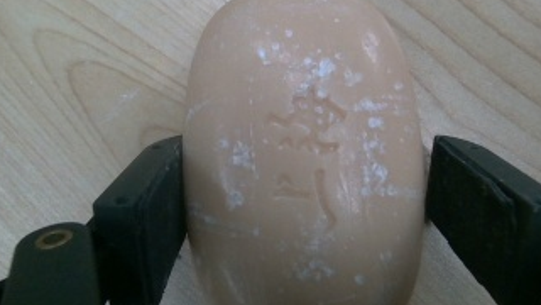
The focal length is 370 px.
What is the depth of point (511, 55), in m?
0.108
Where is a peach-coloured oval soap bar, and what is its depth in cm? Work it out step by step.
Pixel: (303, 168)
Opposite edges: (185, 163), (421, 163)
Size in pixels = 421 − 185 = 236 px
Actual size ≈ 4.9 cm
Distance from the camera = focal length × actual size ÷ size in pixels = 370 × 4.9 ÷ 236 = 7.7 cm
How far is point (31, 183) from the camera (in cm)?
10.6
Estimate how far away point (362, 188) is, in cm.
7.1
